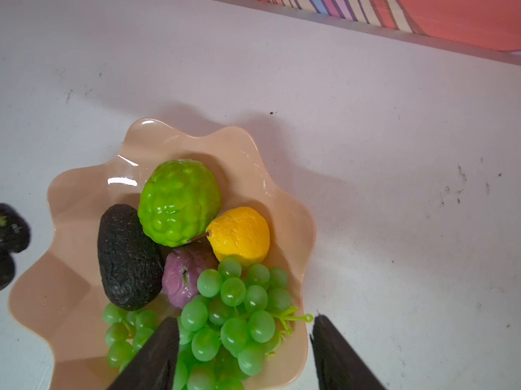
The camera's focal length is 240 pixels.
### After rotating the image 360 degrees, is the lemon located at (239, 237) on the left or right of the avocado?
right

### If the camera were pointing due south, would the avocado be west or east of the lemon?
east

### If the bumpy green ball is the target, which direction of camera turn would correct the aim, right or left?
left

